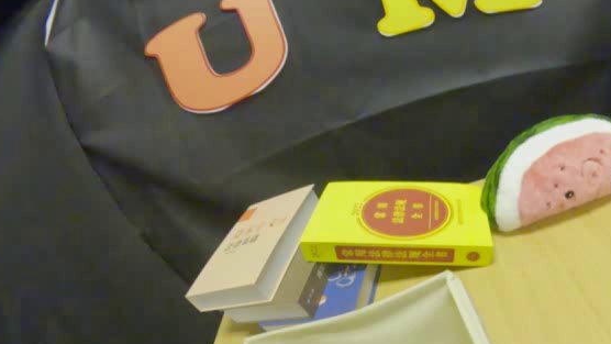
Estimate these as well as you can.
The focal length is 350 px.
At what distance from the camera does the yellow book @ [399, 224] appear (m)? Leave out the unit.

0.480

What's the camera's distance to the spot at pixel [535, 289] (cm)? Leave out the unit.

33.7

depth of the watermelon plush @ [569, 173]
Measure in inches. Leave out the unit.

15.6

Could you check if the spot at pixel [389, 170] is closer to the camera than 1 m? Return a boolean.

True

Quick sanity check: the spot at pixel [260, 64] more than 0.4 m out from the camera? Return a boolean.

True

